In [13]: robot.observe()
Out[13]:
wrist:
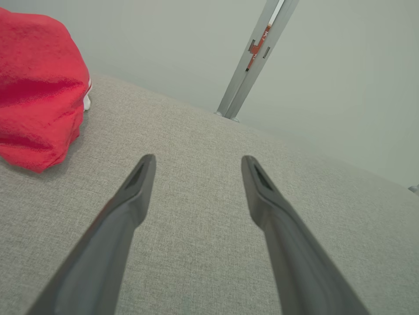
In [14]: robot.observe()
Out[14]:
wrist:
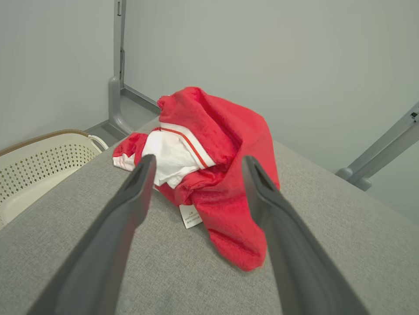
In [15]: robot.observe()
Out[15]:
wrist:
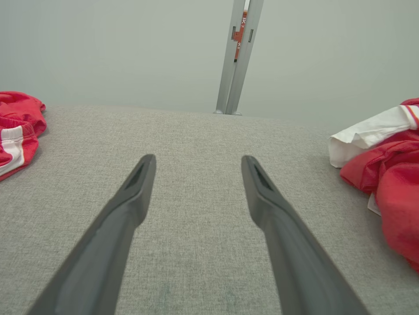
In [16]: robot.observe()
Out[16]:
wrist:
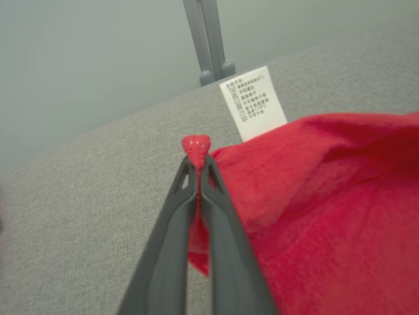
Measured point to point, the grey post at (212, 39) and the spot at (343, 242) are 0.553 m apart.
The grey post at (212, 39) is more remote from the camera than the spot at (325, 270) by 0.419 m.
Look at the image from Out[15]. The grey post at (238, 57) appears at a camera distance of 0.658 m.
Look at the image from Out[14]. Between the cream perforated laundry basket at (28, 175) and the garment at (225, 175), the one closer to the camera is the garment.
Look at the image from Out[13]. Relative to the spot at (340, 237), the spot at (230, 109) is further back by 0.487 m.
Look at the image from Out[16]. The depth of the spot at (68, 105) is 0.532 m.
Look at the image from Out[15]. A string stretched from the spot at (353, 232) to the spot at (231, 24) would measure 0.593 m.
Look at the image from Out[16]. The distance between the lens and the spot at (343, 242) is 0.139 m.
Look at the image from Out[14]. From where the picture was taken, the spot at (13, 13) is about 0.343 m away.
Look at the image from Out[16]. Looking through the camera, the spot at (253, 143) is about 0.105 m away.
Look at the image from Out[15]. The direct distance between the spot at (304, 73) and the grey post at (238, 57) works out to 0.231 m.
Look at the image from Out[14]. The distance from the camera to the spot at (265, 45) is 0.640 m.
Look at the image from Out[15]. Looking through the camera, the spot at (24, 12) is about 0.499 m away.
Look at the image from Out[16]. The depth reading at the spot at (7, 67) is 0.425 m.
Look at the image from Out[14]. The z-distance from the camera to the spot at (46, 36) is 0.418 m.
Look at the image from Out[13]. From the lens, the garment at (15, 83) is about 0.177 m away.
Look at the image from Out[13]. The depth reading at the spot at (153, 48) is 0.653 m.
